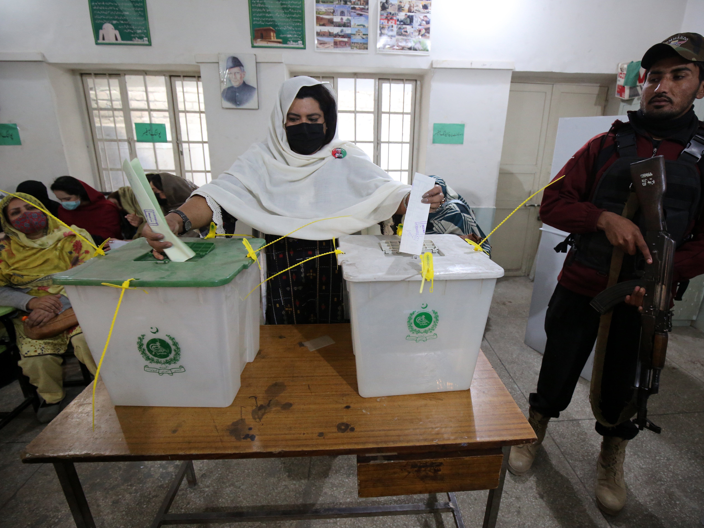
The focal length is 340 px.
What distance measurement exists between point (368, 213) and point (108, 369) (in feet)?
2.65

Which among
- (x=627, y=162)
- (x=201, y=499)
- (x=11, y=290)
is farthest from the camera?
(x=11, y=290)

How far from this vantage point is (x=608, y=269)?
3.74ft

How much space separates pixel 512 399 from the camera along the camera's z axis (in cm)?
84

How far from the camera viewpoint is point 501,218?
12.6ft

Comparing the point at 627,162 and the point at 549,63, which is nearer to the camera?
the point at 627,162

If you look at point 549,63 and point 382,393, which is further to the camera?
point 549,63

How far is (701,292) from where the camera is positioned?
2.67m

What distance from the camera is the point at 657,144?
42.7 inches

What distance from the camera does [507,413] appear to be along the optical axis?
0.81 meters

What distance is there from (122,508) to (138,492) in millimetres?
76

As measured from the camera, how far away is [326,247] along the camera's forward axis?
1269 mm

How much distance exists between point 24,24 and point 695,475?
207 inches

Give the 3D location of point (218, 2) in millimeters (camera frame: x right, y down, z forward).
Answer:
(-1084, -2126, 2841)

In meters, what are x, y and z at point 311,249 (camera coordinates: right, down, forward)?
(-0.14, -0.05, 1.25)

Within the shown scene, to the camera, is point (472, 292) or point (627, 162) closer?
point (472, 292)

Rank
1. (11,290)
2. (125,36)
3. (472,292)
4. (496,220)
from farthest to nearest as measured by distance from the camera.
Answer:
(496,220), (125,36), (11,290), (472,292)

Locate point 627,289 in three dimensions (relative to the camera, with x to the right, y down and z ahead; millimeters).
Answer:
(851, 79, 1039)

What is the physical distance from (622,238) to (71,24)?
406 cm

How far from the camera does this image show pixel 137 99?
332 cm

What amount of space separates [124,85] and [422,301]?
3811 millimetres

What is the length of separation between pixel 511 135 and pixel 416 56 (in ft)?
4.30

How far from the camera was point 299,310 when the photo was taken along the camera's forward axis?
52.3 inches
